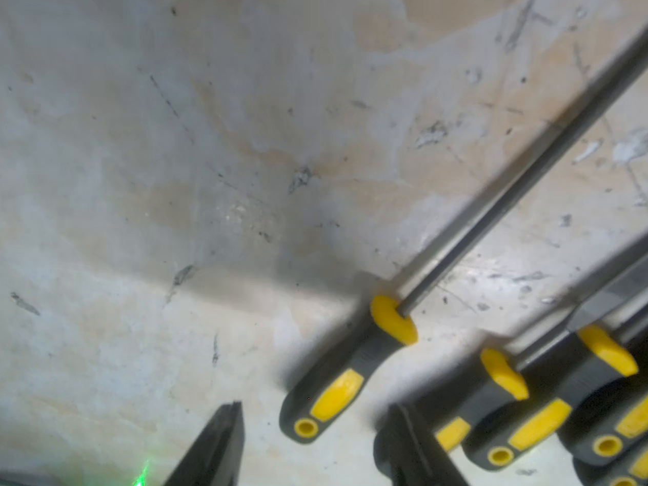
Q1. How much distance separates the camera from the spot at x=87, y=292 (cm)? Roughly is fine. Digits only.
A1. 12

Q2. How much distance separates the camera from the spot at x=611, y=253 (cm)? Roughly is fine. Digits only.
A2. 10

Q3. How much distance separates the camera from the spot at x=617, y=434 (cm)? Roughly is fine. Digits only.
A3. 11

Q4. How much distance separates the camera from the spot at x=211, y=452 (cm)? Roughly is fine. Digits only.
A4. 7

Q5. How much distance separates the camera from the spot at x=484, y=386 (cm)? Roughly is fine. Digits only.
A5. 11

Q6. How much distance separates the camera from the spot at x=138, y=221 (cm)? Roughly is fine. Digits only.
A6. 11

